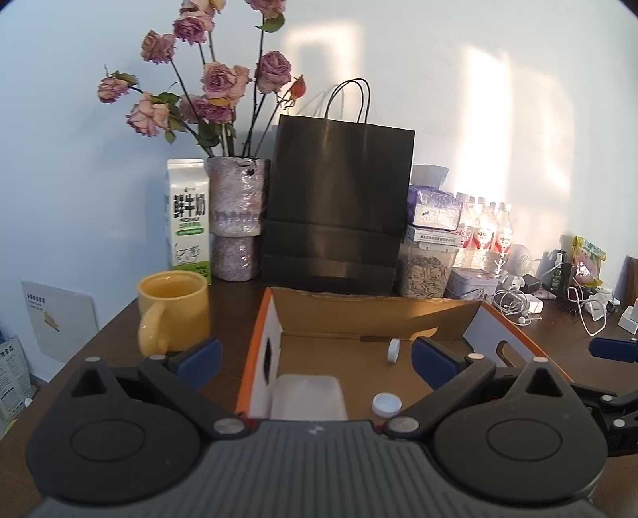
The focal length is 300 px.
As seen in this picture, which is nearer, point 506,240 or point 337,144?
point 337,144

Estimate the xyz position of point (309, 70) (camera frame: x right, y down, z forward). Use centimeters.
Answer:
(-1.6, -42.6, 54.9)

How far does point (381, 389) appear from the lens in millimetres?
318

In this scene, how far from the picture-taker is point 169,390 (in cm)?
7.0

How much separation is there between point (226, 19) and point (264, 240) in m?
0.550

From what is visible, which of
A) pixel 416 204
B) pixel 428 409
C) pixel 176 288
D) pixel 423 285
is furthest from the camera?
pixel 423 285

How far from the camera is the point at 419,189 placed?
49.6cm

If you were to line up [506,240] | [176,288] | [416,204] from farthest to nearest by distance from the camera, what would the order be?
[506,240] → [416,204] → [176,288]

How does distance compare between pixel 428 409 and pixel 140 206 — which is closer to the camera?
pixel 428 409

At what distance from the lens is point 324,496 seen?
3.9 cm

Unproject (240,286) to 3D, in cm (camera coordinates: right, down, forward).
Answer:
(-14.7, 3.9, 55.9)

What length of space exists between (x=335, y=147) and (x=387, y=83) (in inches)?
9.04

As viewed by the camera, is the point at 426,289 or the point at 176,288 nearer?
the point at 176,288

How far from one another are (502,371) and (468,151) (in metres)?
0.671

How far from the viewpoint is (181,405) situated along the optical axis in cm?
6.4

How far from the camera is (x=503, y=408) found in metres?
0.057

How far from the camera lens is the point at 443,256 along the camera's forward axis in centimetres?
55.5

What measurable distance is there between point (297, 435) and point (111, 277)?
33.73 inches

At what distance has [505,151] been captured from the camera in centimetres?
59.7

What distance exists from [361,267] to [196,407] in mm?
516

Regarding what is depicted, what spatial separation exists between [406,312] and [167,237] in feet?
1.398

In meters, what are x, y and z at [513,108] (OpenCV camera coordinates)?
(0.505, -0.404, 0.559)

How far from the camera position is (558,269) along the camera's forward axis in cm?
65.3
